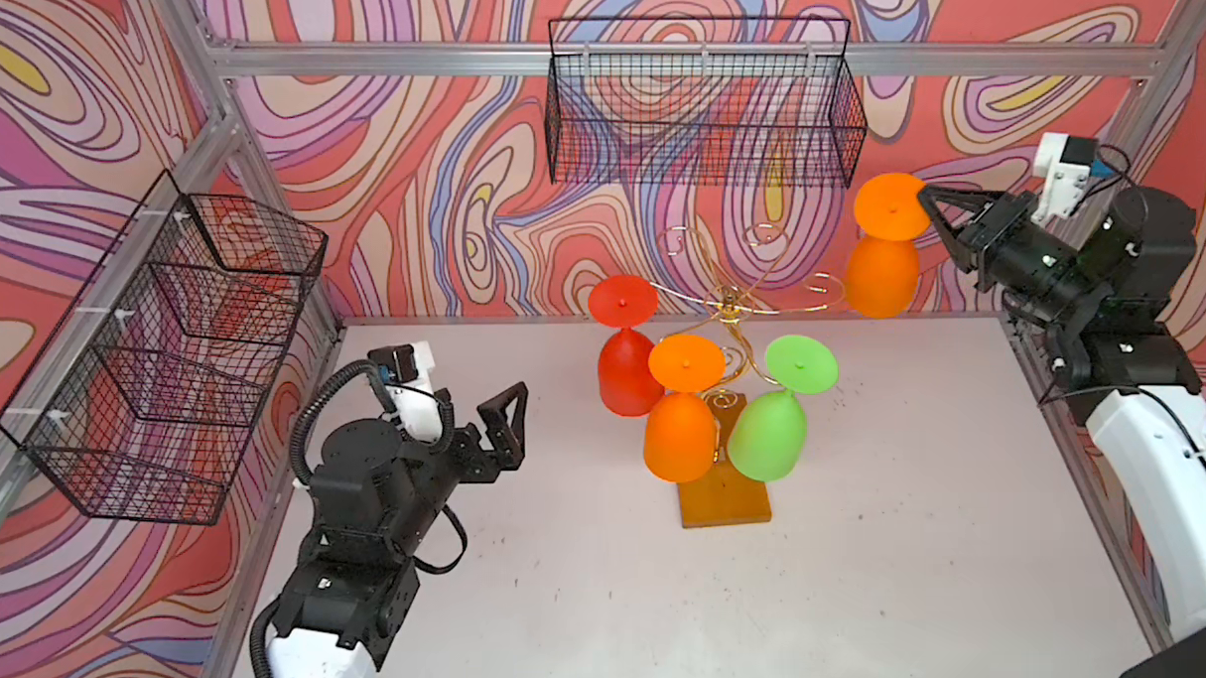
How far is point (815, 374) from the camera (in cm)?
72.8
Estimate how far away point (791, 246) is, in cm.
118.4
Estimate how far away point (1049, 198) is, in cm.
64.7
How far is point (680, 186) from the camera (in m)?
1.104
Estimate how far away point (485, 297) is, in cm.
124.6
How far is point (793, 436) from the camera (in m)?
0.801
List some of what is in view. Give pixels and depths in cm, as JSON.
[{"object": "red wine glass", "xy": [628, 302], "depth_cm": 78.6}]
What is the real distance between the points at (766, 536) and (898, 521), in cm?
18.7
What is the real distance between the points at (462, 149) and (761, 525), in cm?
68.1
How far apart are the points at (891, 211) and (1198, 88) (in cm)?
52.8
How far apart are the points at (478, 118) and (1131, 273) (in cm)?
81.3
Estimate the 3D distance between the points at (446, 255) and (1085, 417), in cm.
94.3
